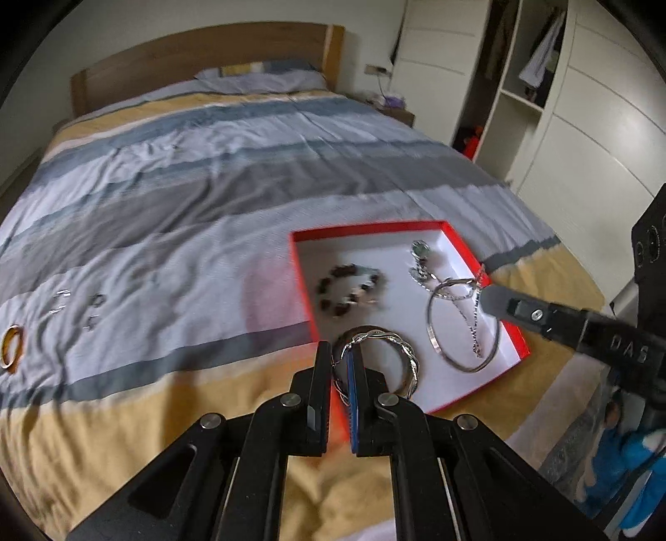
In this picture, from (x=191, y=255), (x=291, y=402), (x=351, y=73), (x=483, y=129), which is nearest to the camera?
(x=291, y=402)

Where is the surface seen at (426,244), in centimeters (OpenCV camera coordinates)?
(10.8, -4.8, 29.9)

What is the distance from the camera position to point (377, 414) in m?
0.08

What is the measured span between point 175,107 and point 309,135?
32.43 inches

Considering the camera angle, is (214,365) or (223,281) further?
(223,281)

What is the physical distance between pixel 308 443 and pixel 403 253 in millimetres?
275

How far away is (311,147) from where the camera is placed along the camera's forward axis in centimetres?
50.5

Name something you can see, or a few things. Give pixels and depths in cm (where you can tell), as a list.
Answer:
- dark beaded bracelet (347, 289)
- silver chain (475, 325)
- white wardrobe (583, 104)
- bed (175, 217): 30.5 cm
- wooden headboard (200, 62)
- twisted silver bangle (410, 357)

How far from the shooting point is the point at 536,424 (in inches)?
6.90

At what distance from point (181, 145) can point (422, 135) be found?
706 mm

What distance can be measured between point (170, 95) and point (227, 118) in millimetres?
603

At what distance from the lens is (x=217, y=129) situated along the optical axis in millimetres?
584

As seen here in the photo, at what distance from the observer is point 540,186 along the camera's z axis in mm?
876

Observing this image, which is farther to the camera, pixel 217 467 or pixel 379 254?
pixel 379 254

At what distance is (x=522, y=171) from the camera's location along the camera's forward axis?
946 mm

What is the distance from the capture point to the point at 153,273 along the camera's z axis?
9.52 inches

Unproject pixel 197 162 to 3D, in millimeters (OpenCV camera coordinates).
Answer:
(-291, -251, 429)

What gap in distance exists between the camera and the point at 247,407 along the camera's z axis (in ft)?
0.58
